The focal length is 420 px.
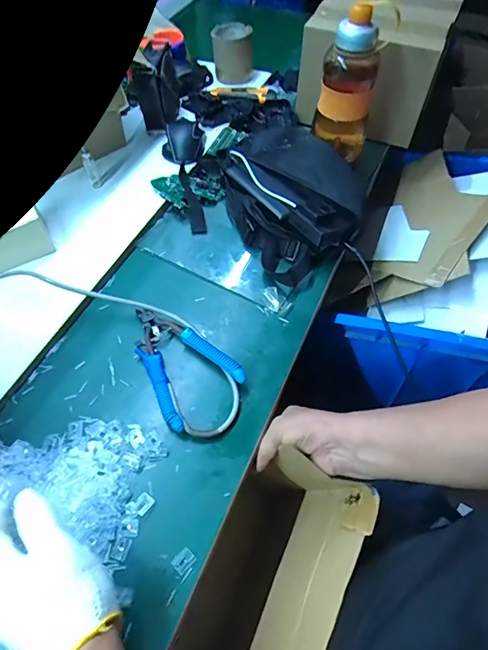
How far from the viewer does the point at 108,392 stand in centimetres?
51.5

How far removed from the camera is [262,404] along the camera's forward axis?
19.75 inches

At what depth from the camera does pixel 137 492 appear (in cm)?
44.4

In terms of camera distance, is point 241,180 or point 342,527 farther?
point 241,180

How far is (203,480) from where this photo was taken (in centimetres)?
45.5

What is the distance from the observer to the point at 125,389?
517mm

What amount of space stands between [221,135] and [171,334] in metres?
0.428

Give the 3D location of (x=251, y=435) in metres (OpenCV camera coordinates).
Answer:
(0.009, 0.127, 0.482)

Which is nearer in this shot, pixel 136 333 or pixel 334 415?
pixel 334 415

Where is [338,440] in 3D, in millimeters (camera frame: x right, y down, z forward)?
(100, 123, 443)

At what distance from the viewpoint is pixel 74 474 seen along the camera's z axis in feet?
1.456

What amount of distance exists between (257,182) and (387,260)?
0.271 metres

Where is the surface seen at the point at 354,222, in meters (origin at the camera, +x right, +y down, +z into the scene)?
(0.160, -0.148, 0.608)

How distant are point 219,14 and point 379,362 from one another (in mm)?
1209

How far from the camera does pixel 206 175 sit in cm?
71.4

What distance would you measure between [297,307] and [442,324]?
0.952ft

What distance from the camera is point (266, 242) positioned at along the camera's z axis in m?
0.630

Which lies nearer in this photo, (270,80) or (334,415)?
(334,415)

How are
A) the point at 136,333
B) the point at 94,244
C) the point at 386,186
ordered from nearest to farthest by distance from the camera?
the point at 136,333
the point at 94,244
the point at 386,186

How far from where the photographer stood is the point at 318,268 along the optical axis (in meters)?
0.614

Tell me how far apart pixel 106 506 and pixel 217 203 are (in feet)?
1.613

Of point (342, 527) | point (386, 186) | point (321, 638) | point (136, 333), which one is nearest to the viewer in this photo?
point (321, 638)

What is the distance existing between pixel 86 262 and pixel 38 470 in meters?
0.304
